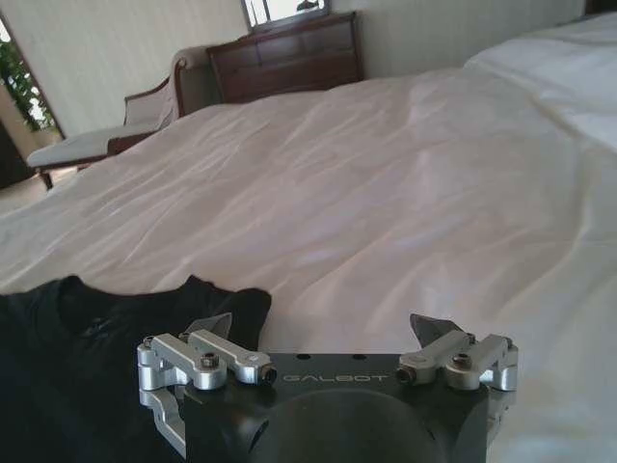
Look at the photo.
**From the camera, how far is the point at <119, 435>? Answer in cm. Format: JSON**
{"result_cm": 26.2}

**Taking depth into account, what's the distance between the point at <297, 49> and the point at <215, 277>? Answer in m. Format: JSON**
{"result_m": 2.721}

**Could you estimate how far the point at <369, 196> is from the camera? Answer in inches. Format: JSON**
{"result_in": 20.2}

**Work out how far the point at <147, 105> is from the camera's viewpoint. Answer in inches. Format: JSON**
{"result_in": 139.9}

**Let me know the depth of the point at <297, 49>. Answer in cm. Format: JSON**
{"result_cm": 274.8}

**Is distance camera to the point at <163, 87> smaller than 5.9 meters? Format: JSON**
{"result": true}

